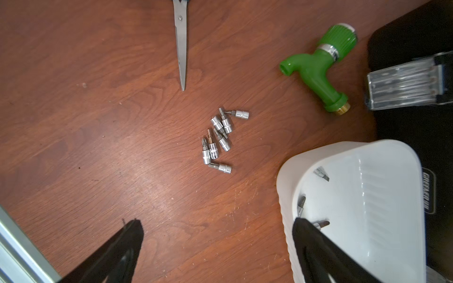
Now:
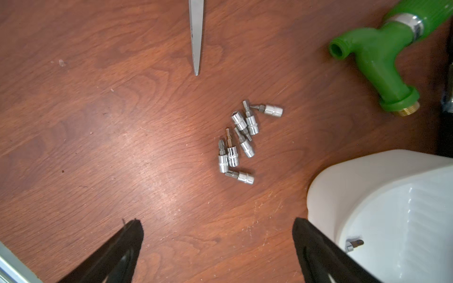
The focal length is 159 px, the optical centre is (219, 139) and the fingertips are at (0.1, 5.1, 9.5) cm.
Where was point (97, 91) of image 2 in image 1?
[109, 104]
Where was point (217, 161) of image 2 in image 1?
[202, 156]
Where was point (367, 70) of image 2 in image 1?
[308, 82]
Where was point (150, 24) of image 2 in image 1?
[149, 56]
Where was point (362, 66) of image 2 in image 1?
[304, 80]
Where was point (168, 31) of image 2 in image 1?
[162, 60]
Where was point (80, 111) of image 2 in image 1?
[96, 120]
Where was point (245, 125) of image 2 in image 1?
[221, 126]
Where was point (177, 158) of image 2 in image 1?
[169, 154]
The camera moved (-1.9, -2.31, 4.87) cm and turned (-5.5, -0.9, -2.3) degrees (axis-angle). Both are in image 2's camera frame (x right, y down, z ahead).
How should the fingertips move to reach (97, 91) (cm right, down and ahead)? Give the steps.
Match in image 1: (109, 104)
Lens distortion: small
With the camera's turn undone = (109, 104) rotated by (5.5, 0.9, 2.3) degrees = (112, 84)
Shift in x = 112 - 97 = 15 px
Pixels from centre = 112 - 219 = -107 px
Depth = (focal length * move right - pixels from centre * move ahead) / shift = (159 * (-1.9) - (-107) * 4.87) / 15 = (-302.1 - (-521.09)) / 15 = 218.99 / 15 = 14.6 cm
Right of the camera ≈ -11.2 cm
Down from the camera ≈ -4.1 cm
Offset = (right, down, depth) - fingertips = (-11.2, -4.1, 14.6) - (0.1, 5.1, 9.5) = (-11.3, -9.2, 5.1) cm
Between the fingers? no
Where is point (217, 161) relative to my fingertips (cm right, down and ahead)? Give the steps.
Match in image 1: (202, 156)
Lens distortion: small
With the camera's turn undone = (202, 156) rotated by (5.5, 0.9, 2.3) degrees = (204, 140)
Shift in y = 140 - 161 = -21 px
Pixels from centre = 140 - 139 = 1 px
Depth = (focal length * move down - pixels from centre * move ahead) / shift = (159 * (-2.31) - 1 * 4.87) / (-21) = (-367.29 - 4.87) / (-21) = -372.16 / (-21) = 17.7 cm
Right of the camera ≈ -0.2 cm
Down from the camera ≈ 2.3 cm
Offset = (right, down, depth) - fingertips = (-0.2, 2.3, 17.7) - (0.1, 5.1, 9.5) = (-0.3, -2.8, 8.2) cm
Between the fingers? no
